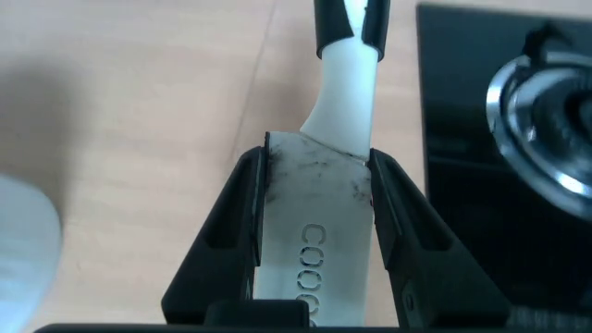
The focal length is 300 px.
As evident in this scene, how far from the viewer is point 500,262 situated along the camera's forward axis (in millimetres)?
250

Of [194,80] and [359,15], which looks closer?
[359,15]

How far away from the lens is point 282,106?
0.316m

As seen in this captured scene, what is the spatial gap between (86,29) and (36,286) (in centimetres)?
29.2

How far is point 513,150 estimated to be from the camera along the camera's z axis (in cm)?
29.2

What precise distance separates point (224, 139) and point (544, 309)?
30.6cm

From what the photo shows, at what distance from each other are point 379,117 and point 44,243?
0.318 meters

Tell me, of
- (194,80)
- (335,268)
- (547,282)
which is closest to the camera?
(335,268)

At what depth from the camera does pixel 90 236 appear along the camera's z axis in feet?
0.839

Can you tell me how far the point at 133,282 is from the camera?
24.0cm

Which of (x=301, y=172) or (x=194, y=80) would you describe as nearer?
(x=301, y=172)

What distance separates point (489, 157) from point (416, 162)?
0.072 metres

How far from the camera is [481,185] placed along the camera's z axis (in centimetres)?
27.9

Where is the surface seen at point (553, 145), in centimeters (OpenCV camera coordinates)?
(24.2, -1.8, 27.8)

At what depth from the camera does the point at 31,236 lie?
0.792 ft

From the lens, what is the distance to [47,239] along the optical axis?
0.247 m

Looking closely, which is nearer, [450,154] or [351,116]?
[351,116]

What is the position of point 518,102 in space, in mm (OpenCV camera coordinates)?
(226, -63, 300)

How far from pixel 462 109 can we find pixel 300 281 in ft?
0.935

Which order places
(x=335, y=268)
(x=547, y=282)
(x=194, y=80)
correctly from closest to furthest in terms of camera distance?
(x=335, y=268) < (x=547, y=282) < (x=194, y=80)

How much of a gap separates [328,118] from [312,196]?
3.1 centimetres

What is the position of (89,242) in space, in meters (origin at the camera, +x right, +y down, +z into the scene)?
(-0.171, 0.065, 0.253)

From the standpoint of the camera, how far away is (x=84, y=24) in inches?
14.42
